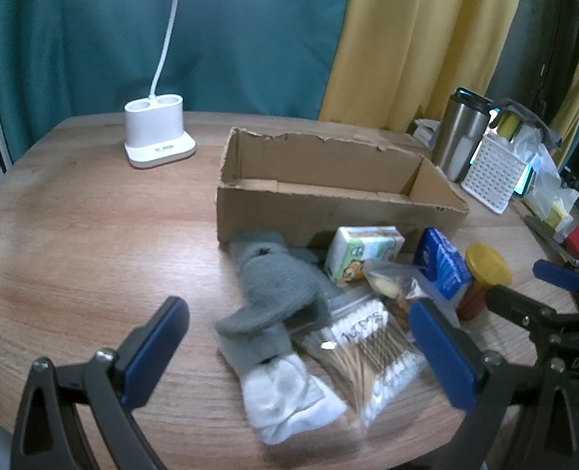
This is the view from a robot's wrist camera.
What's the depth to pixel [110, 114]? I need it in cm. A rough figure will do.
About 44 cm from the camera.
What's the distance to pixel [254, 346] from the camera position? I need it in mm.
Looks like 152 mm.
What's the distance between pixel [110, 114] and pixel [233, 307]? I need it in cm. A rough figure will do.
Looks like 53 cm.
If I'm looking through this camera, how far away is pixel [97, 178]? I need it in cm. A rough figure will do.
28 cm.
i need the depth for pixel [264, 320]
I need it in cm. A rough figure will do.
Around 15 cm.
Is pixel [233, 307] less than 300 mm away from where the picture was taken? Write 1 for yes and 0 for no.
1
